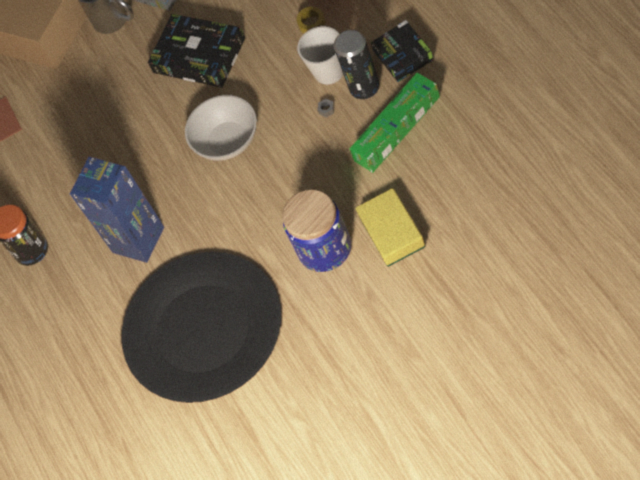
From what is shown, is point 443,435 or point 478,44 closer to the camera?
point 443,435

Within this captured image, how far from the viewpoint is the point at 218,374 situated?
231.4 cm

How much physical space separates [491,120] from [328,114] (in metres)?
0.274

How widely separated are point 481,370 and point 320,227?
32.4 cm

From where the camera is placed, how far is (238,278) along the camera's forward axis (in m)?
2.385

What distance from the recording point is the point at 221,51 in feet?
8.453

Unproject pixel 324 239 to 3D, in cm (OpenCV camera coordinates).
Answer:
(0.7, -0.1, 227.8)

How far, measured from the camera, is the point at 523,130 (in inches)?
94.94

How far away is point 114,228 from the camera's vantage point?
92.91 inches

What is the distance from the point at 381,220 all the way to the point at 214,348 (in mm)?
331

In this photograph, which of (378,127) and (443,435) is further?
(378,127)

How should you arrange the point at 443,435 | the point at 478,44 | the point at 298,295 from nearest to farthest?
the point at 443,435, the point at 298,295, the point at 478,44

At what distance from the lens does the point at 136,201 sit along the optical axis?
2.362 metres

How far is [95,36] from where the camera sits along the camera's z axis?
2.699m

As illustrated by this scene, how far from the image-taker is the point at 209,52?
2.581 meters

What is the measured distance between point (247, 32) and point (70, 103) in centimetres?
33.7

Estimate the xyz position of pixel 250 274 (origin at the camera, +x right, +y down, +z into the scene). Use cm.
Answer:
(-11.1, 5.5, 238.0)
